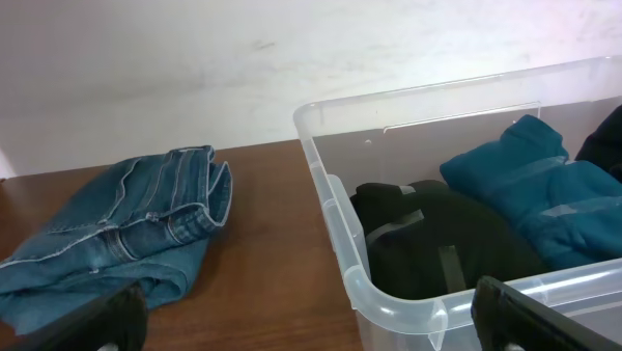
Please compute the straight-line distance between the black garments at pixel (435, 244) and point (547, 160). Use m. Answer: 0.169 m.
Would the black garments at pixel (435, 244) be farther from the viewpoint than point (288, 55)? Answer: No.
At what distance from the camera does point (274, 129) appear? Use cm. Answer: 62.9 cm.
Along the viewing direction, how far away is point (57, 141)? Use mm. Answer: 625 mm.
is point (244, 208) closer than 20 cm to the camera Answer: No.
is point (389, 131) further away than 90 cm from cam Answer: No.
